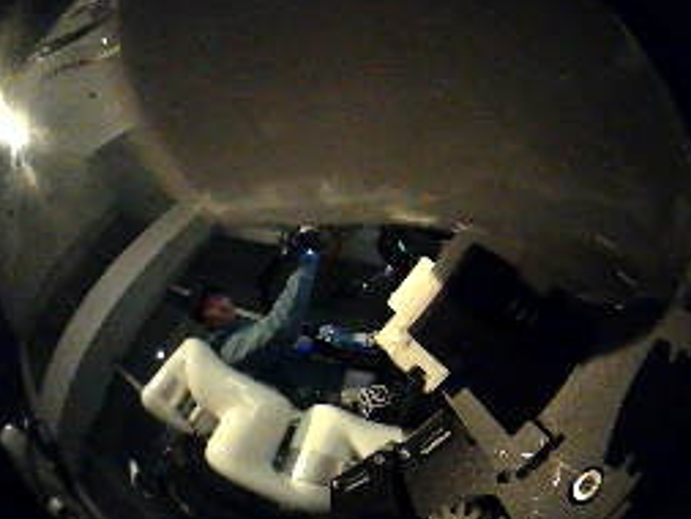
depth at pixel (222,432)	0.19 m
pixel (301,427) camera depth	0.25 m
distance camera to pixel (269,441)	0.21 m
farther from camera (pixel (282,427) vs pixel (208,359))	Pixel (208,359)
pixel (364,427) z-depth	0.25 m
